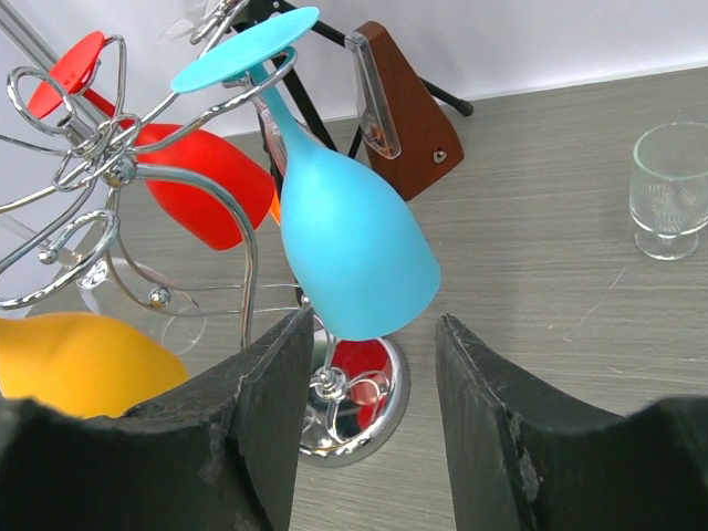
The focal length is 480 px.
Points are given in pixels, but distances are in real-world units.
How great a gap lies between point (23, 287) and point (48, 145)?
0.26m

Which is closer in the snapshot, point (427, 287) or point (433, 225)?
point (427, 287)

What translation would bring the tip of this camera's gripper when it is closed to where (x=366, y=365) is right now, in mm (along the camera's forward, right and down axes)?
(319, 8, 81)

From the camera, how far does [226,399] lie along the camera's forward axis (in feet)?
0.26

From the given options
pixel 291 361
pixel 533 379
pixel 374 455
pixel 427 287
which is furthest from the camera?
pixel 374 455

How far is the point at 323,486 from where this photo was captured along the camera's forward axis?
1.442 feet

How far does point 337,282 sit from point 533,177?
39.1 centimetres

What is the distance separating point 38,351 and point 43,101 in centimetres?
16.6

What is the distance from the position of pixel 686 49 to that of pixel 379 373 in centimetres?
56.4

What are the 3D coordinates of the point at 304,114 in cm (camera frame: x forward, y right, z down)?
(59.3, -6.0, -18.6)

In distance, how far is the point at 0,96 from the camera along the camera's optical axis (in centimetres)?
84.0

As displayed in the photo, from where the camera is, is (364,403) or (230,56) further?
(364,403)

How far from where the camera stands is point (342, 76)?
77.2 cm

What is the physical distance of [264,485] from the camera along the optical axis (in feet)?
0.29

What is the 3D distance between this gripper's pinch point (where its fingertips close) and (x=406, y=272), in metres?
0.13

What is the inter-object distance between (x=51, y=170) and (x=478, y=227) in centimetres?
80.6

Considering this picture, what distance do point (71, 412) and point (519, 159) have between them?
0.53 metres

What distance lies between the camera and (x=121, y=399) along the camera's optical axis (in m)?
0.29

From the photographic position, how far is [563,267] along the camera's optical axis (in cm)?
47.6

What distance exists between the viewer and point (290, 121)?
0.24m

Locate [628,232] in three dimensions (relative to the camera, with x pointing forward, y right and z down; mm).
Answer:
(470, 280, -33)

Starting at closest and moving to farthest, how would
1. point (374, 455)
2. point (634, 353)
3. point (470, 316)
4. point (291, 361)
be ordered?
point (291, 361) → point (634, 353) → point (374, 455) → point (470, 316)

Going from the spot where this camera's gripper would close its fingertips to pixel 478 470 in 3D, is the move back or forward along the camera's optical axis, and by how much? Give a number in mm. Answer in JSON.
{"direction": "back", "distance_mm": 72}

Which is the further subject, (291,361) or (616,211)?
(616,211)

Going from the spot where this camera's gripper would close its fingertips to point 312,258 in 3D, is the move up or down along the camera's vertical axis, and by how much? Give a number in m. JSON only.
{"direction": "up", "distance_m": 0.021}

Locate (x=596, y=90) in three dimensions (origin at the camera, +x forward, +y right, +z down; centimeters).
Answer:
(61.3, 32.2, -23.2)

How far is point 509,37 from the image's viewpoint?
64.1cm
